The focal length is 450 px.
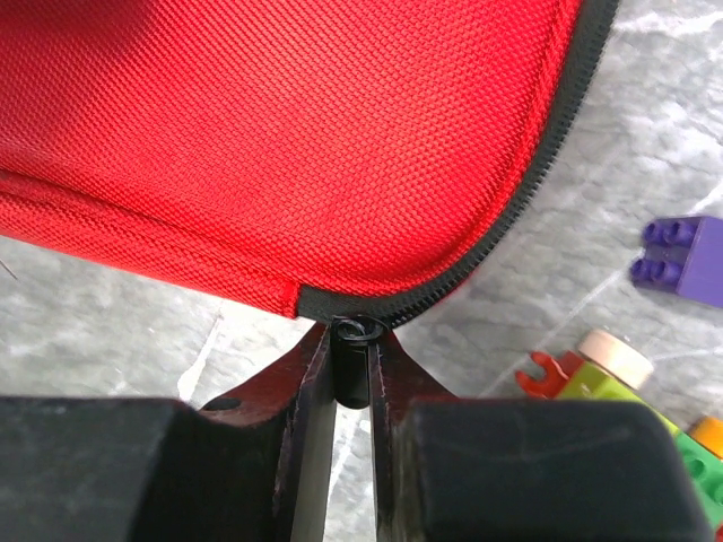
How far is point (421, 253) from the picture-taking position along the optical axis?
0.114 metres

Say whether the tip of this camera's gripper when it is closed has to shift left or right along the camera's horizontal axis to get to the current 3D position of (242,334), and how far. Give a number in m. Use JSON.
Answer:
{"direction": "left", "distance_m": 0.054}

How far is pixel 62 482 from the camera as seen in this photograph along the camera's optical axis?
1.18 inches

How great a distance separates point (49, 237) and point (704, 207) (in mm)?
246

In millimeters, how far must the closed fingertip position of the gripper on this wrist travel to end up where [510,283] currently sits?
85

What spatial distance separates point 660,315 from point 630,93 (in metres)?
0.099

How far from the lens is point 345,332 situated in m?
0.119

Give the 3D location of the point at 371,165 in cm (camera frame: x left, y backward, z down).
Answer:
(0.0, -11.3, -2.6)

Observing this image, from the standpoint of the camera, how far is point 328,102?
0.113 metres

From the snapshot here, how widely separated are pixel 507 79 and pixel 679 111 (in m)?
0.129

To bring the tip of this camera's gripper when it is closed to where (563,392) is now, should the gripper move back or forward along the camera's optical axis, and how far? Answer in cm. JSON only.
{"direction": "forward", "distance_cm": 2.3}

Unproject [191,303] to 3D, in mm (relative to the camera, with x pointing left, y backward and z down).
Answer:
(83, -207, 16)

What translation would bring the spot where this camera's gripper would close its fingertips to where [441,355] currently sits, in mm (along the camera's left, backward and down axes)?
(-38, -54, 21)

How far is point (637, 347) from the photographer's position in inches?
7.83

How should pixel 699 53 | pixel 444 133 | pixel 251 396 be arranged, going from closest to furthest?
pixel 251 396, pixel 444 133, pixel 699 53

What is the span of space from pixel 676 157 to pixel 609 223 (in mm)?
40

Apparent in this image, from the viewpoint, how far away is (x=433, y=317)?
0.662ft

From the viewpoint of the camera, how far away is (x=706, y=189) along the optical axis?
0.192m

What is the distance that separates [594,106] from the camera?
19.2cm

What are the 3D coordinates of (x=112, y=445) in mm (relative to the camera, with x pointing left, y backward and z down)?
(19, -32, 13)

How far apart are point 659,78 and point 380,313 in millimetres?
170

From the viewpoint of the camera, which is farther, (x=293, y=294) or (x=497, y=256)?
(x=497, y=256)

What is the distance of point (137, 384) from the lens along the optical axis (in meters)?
0.211

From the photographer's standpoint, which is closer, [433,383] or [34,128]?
[433,383]

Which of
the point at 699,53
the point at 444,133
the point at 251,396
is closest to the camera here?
the point at 251,396

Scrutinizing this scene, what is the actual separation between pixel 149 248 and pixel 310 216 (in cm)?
4.4

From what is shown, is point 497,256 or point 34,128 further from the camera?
point 497,256
